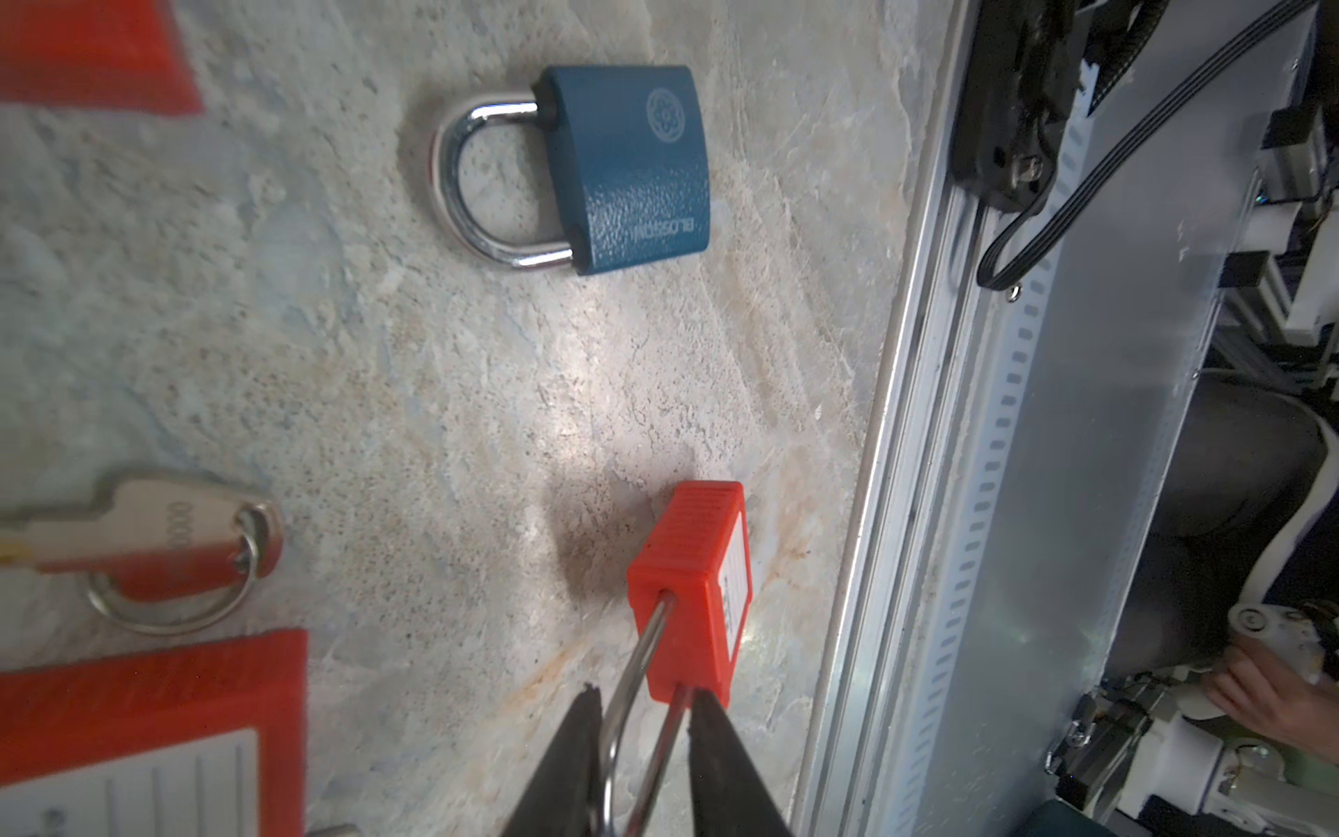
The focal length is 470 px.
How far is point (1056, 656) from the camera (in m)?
0.418
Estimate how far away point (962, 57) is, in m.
0.175
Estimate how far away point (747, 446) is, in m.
0.159
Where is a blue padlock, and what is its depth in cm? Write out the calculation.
Position in the image: (616, 117)
Edge pixels: (429, 170), (708, 170)
Size in the image = 708 - 429 = 279 px
Real size ≈ 6.1 cm
Distance = focal length * real size / size in the image = 470 * 6.1 / 279 = 10.3 cm
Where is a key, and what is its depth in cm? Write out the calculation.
Position in the image: (160, 536)
Edge pixels: (141, 476), (141, 600)
Size in the image = 600 - 476 = 124 px
Real size ≈ 2.1 cm
Distance = focal length * real size / size in the image = 470 * 2.1 / 124 = 8.0 cm
